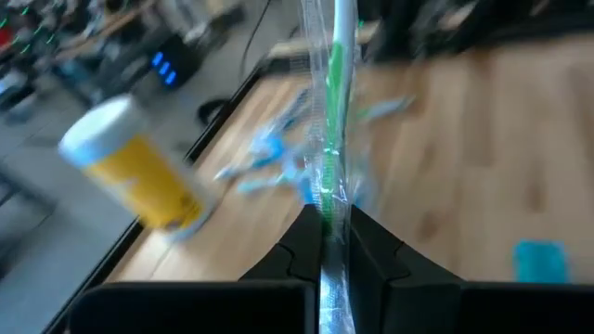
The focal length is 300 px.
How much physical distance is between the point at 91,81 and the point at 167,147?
3.44 meters

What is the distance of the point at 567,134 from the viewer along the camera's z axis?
0.37m

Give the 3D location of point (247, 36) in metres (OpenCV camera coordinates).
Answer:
(-0.622, -1.597, 3.604)

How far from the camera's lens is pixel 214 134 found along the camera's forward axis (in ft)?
2.24

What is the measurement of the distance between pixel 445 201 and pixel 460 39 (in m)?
0.36

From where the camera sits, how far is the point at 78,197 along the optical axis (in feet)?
8.46

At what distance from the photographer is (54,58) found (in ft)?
9.54

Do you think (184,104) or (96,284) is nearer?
(96,284)

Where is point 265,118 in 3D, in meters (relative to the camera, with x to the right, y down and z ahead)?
(-0.072, -0.111, 0.655)

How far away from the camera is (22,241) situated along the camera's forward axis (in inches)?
94.15

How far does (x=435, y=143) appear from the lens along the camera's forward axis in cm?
44.3

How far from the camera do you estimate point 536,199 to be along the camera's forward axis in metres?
0.34

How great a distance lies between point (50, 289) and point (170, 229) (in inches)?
80.47

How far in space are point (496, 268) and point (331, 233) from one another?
0.974 feet

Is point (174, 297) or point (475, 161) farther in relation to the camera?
point (475, 161)

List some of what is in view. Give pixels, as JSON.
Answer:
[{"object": "clear wrapper", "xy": [331, 110]}]

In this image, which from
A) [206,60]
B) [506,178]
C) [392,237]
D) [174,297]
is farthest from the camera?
[206,60]

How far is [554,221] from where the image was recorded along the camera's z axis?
0.32m
